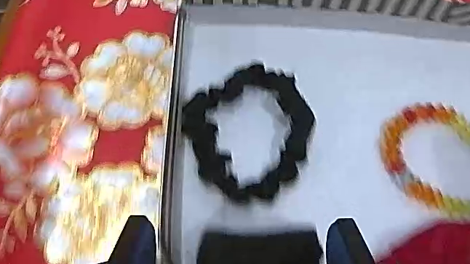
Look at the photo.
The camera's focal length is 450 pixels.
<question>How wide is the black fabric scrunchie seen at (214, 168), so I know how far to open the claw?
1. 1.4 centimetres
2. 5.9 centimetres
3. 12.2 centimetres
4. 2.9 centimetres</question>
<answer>2. 5.9 centimetres</answer>
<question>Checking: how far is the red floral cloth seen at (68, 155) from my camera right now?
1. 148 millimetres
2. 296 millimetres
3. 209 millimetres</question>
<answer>3. 209 millimetres</answer>
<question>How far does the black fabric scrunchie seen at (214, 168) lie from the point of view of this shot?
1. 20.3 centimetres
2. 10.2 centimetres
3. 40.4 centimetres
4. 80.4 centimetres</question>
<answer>1. 20.3 centimetres</answer>
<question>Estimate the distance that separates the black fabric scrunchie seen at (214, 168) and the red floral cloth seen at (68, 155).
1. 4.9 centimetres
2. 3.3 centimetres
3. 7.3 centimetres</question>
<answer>3. 7.3 centimetres</answer>
